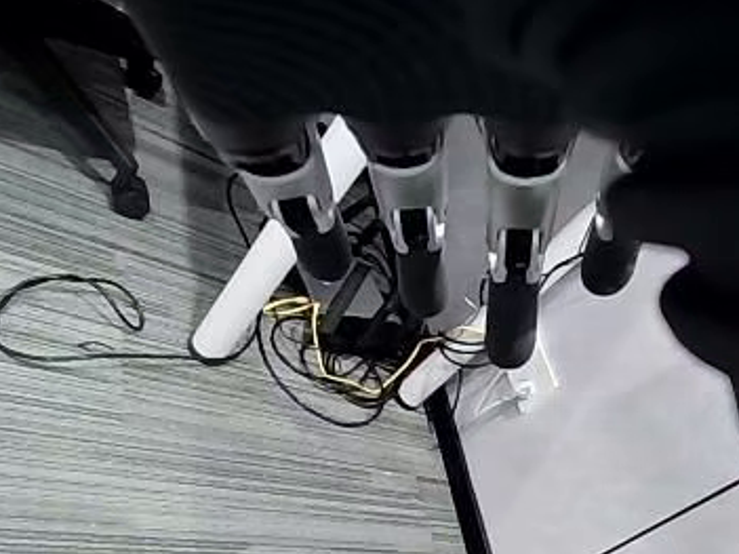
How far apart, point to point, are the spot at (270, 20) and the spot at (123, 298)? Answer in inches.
roughly 36.9 inches

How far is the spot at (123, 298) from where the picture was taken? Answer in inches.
roughly 37.5 inches

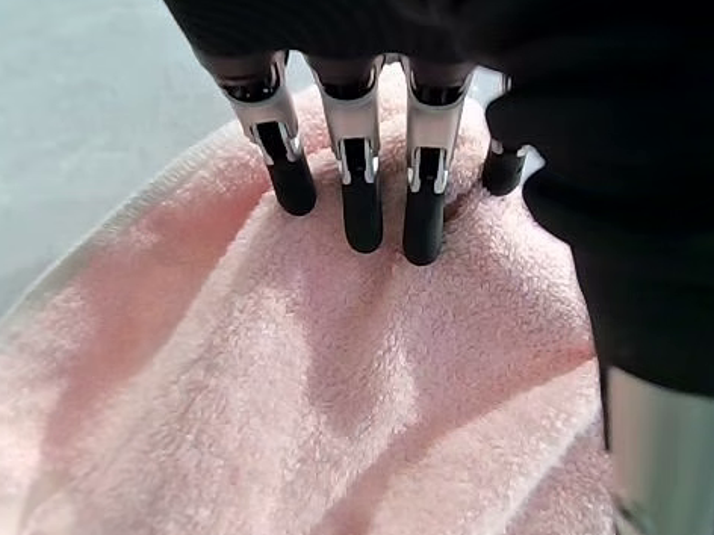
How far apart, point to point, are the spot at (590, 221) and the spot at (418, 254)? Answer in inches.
roughly 4.1 inches

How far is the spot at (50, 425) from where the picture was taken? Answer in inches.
roughly 7.3 inches

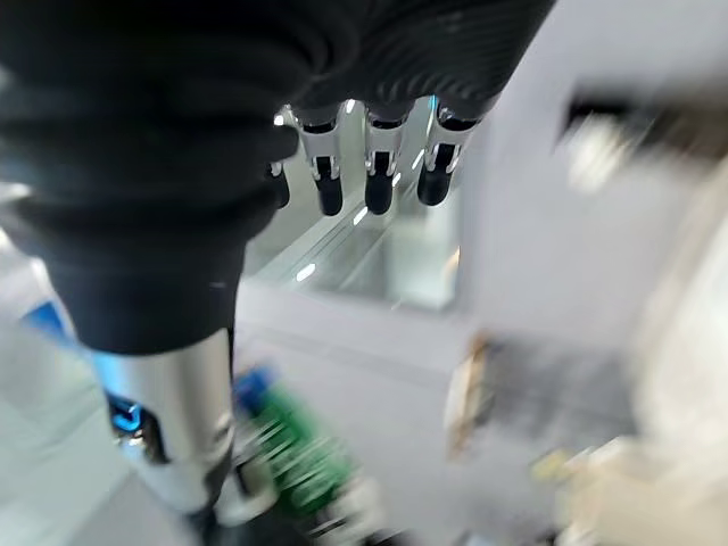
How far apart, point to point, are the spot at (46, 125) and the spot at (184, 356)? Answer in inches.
roughly 1.6 inches

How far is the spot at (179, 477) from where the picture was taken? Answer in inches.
roughly 3.3 inches

